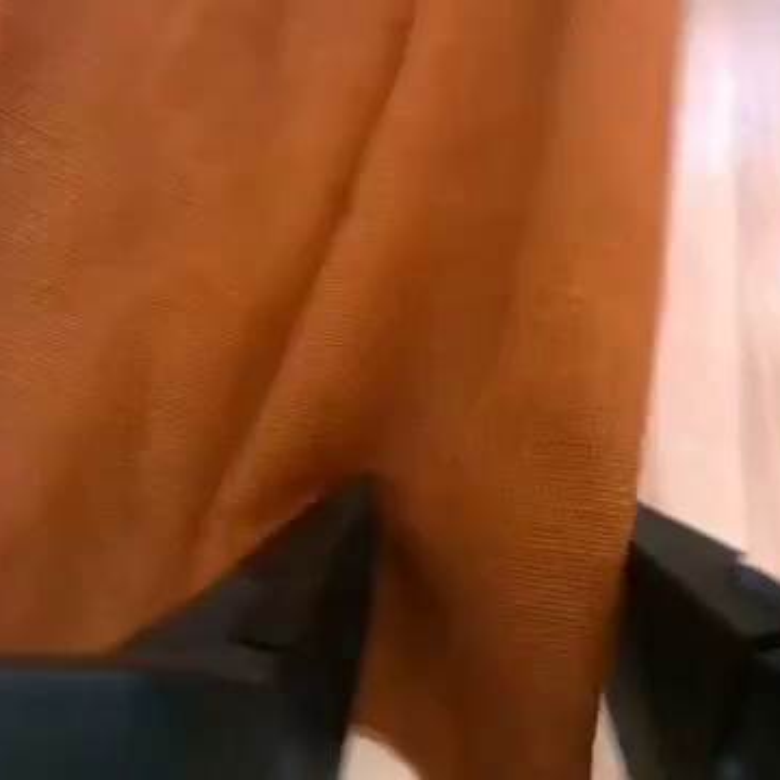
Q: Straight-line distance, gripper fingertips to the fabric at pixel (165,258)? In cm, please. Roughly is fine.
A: 6
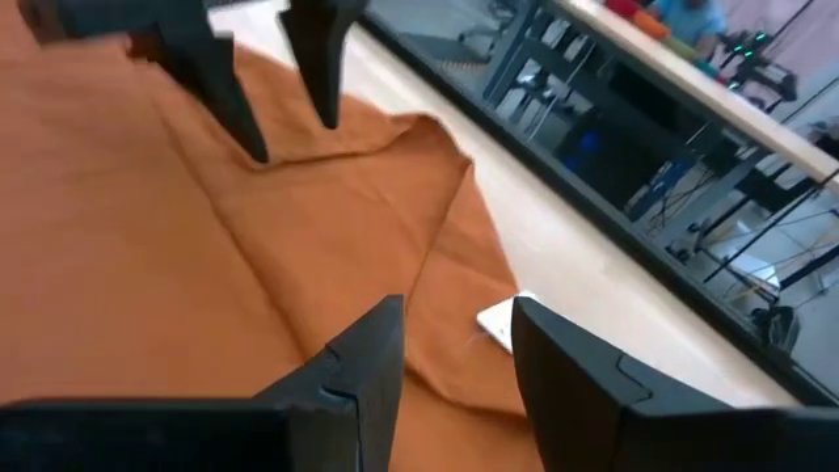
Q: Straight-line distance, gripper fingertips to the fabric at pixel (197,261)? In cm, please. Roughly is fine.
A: 16
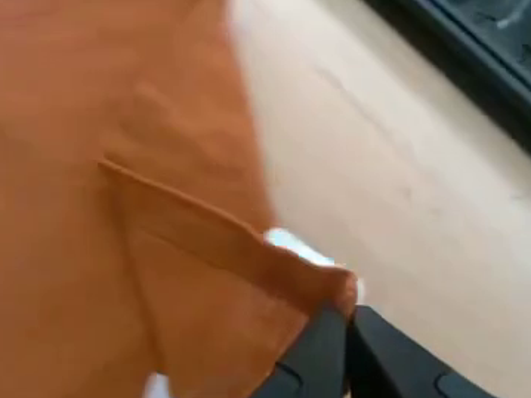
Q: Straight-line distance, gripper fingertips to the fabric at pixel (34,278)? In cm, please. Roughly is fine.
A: 9
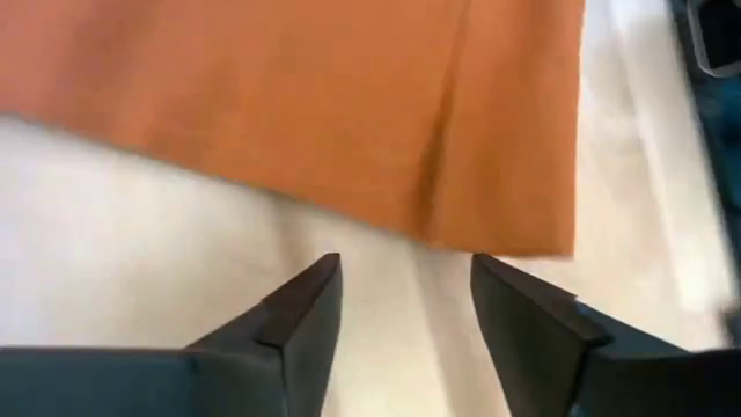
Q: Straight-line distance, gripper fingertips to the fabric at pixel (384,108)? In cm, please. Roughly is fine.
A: 7
